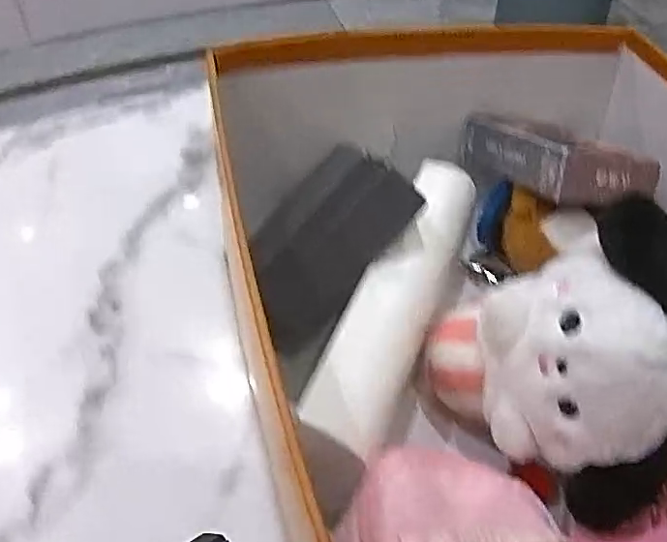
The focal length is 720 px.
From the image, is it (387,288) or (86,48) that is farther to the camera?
(86,48)

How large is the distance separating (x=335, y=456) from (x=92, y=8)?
139.2cm

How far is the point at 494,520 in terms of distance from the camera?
0.670 feet

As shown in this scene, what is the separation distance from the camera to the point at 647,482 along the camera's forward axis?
20.8 centimetres

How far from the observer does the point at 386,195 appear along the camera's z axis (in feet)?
0.846

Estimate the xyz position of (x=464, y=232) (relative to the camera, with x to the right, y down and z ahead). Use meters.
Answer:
(0.053, -0.016, 0.295)

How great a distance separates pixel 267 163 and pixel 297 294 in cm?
7.9

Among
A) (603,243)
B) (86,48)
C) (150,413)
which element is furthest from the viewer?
(86,48)

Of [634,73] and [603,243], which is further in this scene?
[634,73]

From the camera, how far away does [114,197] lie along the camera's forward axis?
1.281 ft

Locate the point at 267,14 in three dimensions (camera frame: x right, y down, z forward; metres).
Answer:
(-0.144, -0.513, 1.394)

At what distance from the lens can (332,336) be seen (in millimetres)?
252

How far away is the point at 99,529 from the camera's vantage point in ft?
0.829

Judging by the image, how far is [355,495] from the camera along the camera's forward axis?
8.50 inches

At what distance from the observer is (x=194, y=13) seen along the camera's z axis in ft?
4.636

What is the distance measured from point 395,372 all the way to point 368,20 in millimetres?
1245

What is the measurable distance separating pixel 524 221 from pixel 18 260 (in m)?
0.251

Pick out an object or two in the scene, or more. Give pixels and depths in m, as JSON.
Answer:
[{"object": "dark case", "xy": [333, 236], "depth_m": 0.255}, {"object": "black-and-white plush", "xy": [592, 341], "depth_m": 0.198}, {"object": "printed card box", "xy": [555, 162], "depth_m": 0.268}, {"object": "white roll", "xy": [389, 314], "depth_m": 0.247}, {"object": "orange-rimmed white box", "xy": [418, 39], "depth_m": 0.296}]
